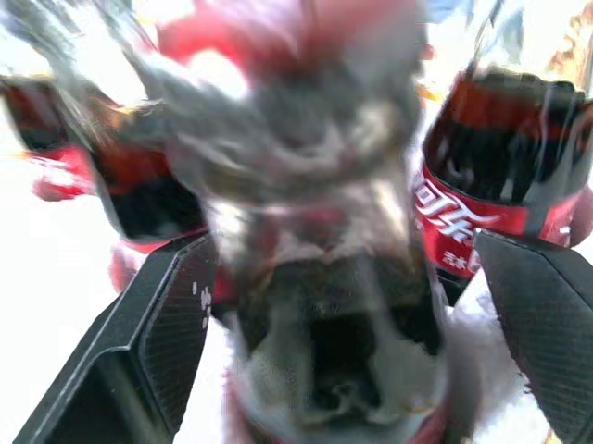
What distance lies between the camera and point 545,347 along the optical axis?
7.1cm

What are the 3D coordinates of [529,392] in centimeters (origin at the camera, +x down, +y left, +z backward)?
(4.4, -6.1, -9.3)

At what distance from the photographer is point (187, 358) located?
7.6 cm

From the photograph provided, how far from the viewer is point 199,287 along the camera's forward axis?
8.1cm

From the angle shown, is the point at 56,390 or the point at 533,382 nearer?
the point at 56,390

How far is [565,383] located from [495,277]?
28 millimetres

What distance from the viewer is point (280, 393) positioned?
8.1 cm

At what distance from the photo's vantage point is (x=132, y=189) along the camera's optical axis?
0.109 meters

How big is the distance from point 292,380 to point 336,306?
0.019 metres

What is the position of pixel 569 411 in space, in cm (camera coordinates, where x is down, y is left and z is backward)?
(3.4, -5.0, -6.5)

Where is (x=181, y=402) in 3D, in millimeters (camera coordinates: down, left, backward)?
(36, 22, -71)

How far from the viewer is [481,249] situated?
94 mm

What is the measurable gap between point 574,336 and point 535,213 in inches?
2.75

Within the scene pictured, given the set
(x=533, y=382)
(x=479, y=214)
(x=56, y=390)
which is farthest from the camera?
(x=479, y=214)

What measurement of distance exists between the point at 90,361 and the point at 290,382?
4.2cm

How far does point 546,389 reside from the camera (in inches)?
2.77

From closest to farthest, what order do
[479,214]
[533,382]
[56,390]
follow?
[56,390] < [533,382] < [479,214]

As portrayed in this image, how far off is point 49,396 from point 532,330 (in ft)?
0.290

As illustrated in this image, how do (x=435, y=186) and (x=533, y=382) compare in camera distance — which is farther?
(x=435, y=186)

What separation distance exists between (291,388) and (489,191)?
3.63 inches

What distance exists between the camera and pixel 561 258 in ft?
0.237

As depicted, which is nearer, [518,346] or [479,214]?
[518,346]

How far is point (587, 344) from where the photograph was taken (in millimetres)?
61
